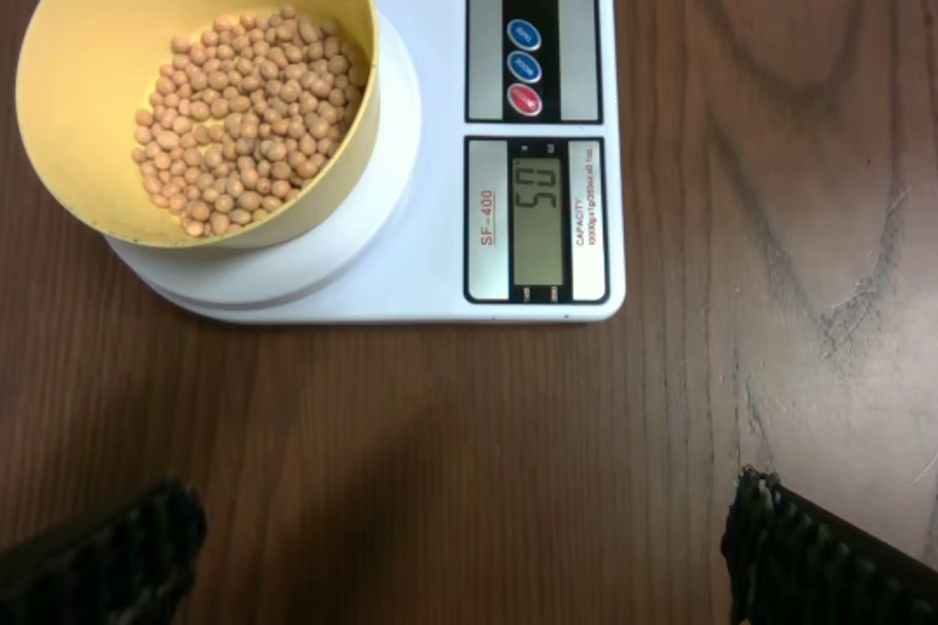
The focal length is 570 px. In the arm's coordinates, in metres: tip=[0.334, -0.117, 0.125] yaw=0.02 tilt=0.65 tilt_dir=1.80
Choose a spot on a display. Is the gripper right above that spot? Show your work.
Display: at (539, 249)
Going straight down, the gripper lands at: (514, 459)
Offset right in the image ≈ 0.011 m
Offset up in the image ≈ 0.079 m
Image right, in the arm's axes = (cos(yaw), sin(yaw)) = (cos(0.02), sin(0.02)) = (1.000, 0.020)
Image up, in the arm's axes = (-sin(yaw), cos(yaw)) = (-0.020, 1.000)
Move = offset right × image right + offset up × image up = 0.011 × (1.000, 0.020) + 0.079 × (-0.020, 1.000) = (0.009, 0.079) m
New position = tip + move = (0.334, -0.117) + (0.009, 0.079) = (0.343, -0.038) m
Distance to move = √(0.009² + 0.079²) = 0.080 m
Lined up (within 0.02 m)? 0.080 ≥ 0.02, so no
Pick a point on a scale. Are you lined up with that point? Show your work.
Scale: at (469, 235)
Going straight down, the gripper lands at: (514, 459)
Offset right in the image ≈ -0.015 m
Offset up in the image ≈ 0.084 m
Image right, in the arm's axes = (cos(yaw), sin(yaw)) = (cos(0.02), sin(0.02)) = (1.000, 0.020)
Image up, in the arm's axes = (-sin(yaw), cos(yaw)) = (-0.020, 1.000)
Move = offset right × image right + offset up × image up = -0.015 × (1.000, 0.020) + 0.084 × (-0.020, 1.000) = (-0.017, 0.084) m
New position = tip + move = (0.334, -0.117) + (-0.017, 0.084) = (0.317, -0.033) m
Distance to move = √((-0.017)² + 0.084²) = 0.086 m
Lined up (within 0.02 m)? 0.086 ≥ 0.02, so no
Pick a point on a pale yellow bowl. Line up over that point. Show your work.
Pale yellow bowl: at (94, 52)
Going straight down, the gripper lands at: (514, 459)
Offset right in the image ≈ -0.140 m
Offset up in the image ≈ 0.140 m
Image right, in the arm's axes = (cos(yaw), sin(yaw)) = (cos(0.02), sin(0.02)) = (1.000, 0.020)
Image up, in the arm's axes = (-sin(yaw), cos(yaw)) = (-0.020, 1.000)
Move = offset right × image right + offset up × image up = -0.140 × (1.000, 0.020) + 0.140 × (-0.020, 1.000) = (-0.143, 0.137) m
New position = tip + move = (0.334, -0.117) + (-0.143, 0.137) = (0.191, 0.020) m
Distance to move = √((-0.143)² + 0.137²) = 0.198 m
Lined up before the move (within 0.02 m)? 0.198 ≥ 0.02, so no
